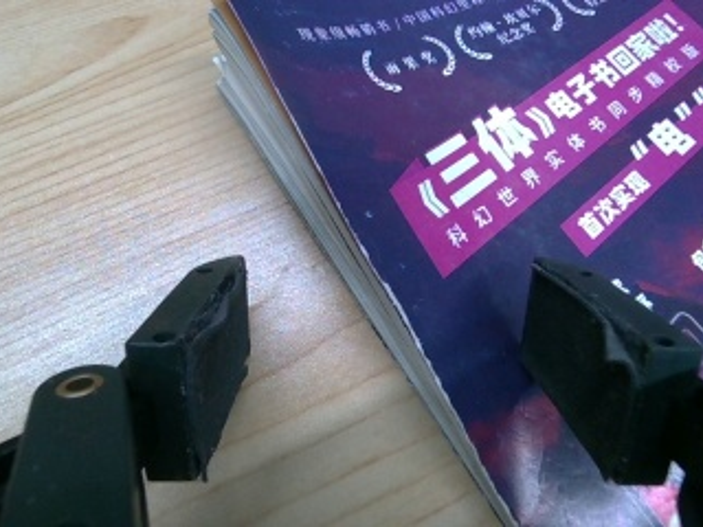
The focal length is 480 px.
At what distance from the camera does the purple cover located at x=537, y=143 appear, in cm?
12.5 cm

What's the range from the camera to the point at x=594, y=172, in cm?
12.5 cm

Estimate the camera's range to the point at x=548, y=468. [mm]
87 mm

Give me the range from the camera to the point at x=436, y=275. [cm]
10.8 cm

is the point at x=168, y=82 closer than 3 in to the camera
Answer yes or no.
No

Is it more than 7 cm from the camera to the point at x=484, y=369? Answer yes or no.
Yes

